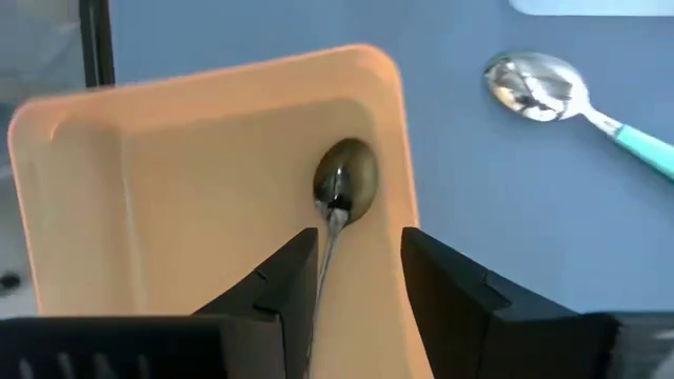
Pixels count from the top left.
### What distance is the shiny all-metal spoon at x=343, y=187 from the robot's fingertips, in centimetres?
9.2 cm

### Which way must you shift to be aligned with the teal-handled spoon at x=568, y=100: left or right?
right

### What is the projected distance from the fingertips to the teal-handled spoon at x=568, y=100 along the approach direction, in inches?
4.5 in

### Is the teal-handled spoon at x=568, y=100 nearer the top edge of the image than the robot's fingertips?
yes

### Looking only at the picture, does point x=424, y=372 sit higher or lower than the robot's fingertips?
lower

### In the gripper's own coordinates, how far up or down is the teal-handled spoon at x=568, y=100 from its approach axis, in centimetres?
up: 3.4 cm

